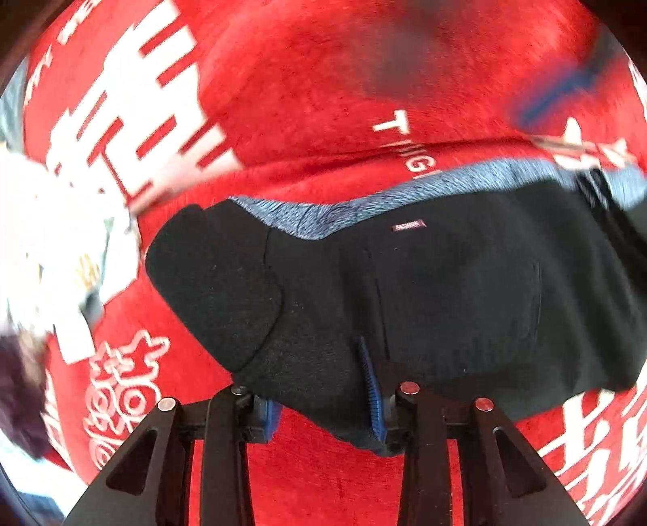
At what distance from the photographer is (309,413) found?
8.1 cm

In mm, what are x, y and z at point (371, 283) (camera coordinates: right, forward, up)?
(27, 145, -4)

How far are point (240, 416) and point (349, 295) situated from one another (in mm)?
94

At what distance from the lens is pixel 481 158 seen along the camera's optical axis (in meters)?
0.211

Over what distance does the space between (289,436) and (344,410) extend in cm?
8.6

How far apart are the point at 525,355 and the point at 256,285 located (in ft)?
0.458

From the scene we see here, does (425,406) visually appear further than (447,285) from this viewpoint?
No

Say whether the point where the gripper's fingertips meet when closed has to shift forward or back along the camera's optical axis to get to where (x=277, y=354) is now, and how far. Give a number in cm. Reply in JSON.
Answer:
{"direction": "back", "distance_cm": 5.3}

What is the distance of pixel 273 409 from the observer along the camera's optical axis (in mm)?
74

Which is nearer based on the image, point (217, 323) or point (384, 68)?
point (217, 323)

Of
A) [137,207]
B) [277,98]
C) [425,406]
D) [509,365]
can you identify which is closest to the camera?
[425,406]

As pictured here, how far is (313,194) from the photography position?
0.803 ft

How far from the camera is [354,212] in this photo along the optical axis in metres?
0.182

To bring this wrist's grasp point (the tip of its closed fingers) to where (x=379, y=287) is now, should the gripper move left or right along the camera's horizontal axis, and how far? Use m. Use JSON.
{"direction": "right", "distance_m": 0.032}

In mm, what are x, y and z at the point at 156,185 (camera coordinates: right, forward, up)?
(-231, 269, 122)

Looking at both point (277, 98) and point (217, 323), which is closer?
point (217, 323)

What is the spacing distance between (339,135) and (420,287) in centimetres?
18.4

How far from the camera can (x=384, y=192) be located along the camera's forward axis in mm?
184

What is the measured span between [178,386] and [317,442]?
0.128 meters

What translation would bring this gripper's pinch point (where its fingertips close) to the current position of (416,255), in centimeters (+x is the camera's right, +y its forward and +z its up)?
(5.6, 1.5, 4.7)

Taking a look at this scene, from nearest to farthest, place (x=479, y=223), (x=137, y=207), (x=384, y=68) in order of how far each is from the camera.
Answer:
(x=479, y=223) → (x=384, y=68) → (x=137, y=207)

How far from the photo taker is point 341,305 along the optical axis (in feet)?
0.466

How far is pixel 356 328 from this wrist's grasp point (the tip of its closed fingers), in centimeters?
1.9

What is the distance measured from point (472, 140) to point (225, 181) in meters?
0.303

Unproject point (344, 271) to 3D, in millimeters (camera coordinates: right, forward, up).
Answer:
(12, 154, 3)

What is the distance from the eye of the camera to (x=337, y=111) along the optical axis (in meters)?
0.211

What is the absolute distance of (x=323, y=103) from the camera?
20.6cm
